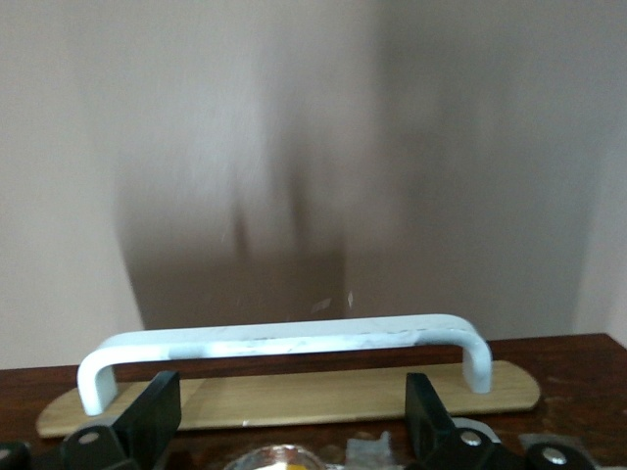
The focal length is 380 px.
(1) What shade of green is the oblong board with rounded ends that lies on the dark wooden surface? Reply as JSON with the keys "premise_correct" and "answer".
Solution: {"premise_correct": false, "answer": "The board isn't green; it is a light tan wood colour."}
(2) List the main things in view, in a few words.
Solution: White handle, wooden board, dark wood surface, shiny panel, black gripper fingers
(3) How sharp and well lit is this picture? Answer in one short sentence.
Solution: It is dim and slightly soft, with muted, uneven light.
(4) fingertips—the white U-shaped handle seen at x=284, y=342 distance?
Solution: 32 mm.
